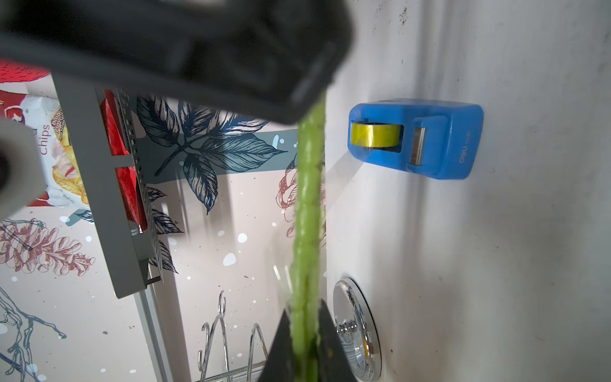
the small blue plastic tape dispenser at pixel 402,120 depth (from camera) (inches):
7.0
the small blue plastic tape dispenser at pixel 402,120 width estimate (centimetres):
5.7
